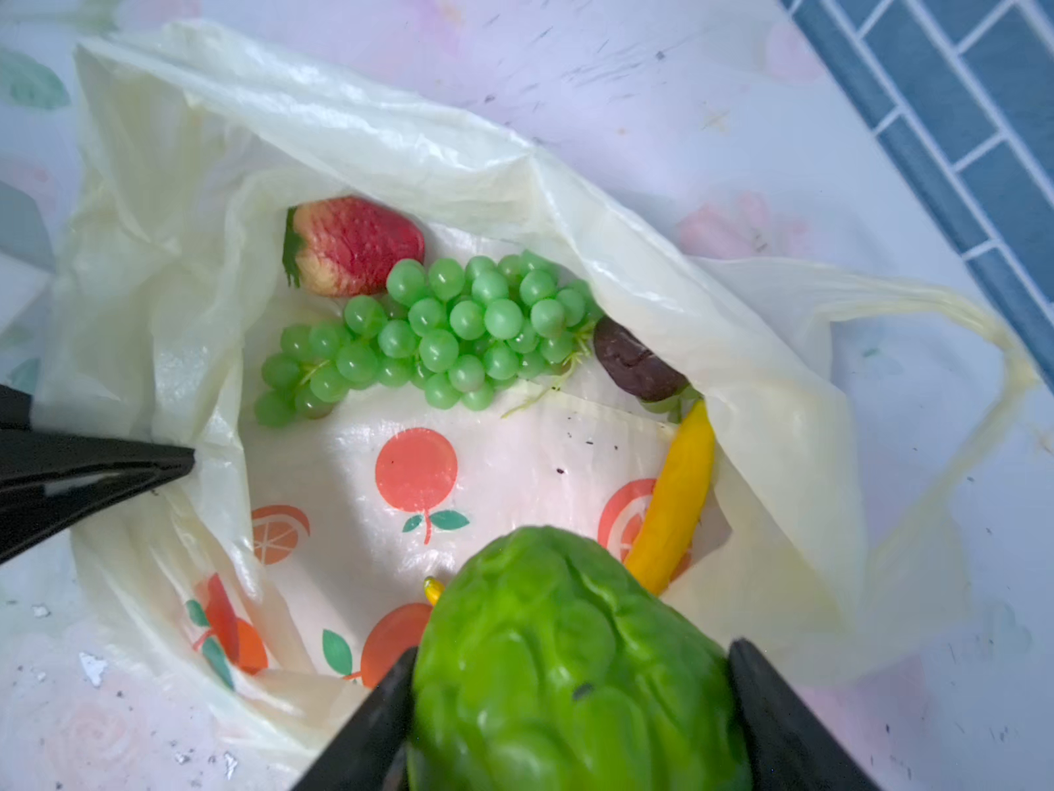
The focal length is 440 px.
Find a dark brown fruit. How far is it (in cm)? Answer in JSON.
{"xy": [633, 359], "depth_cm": 24.3}
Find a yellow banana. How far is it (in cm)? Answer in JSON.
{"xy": [677, 492], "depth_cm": 24.5}
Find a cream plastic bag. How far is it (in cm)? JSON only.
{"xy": [408, 151], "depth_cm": 14.4}
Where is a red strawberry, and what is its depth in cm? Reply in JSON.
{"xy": [353, 240], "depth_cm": 22.3}
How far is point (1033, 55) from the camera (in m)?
0.290
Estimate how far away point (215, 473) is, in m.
0.185
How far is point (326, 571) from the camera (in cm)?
23.0
